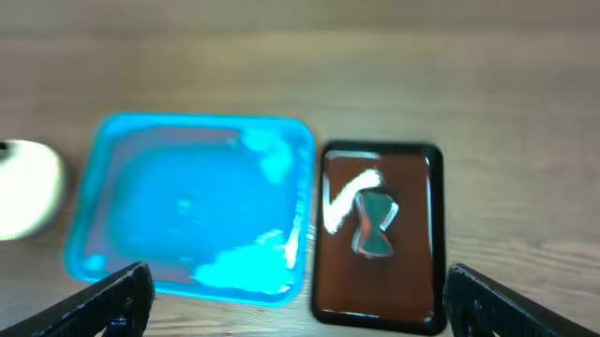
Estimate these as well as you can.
(1) For this image, determine the depth of the surface at (321, 269). [mm] Format: JSON
Solution: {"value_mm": 477}
(2) Estimate the true distance between the surface at (495, 94) and the surface at (282, 201). [mm] Format: JSON
Solution: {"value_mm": 414}
(3) Which is nearer to the camera, would you say: the surface at (253, 28) or the surface at (495, 94)? Format: JSON
Solution: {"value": "surface at (495, 94)"}
(4) What distance is the surface at (396, 102) from the camera at? [mm] Format: JSON
Solution: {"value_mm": 545}
(5) Compute the depth of the surface at (282, 201) in camera coordinates. [mm] Format: JSON
Solution: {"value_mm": 518}
(6) Tell me the distance from the viewpoint to the surface at (199, 208). [mm] Format: JSON
Solution: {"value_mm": 536}
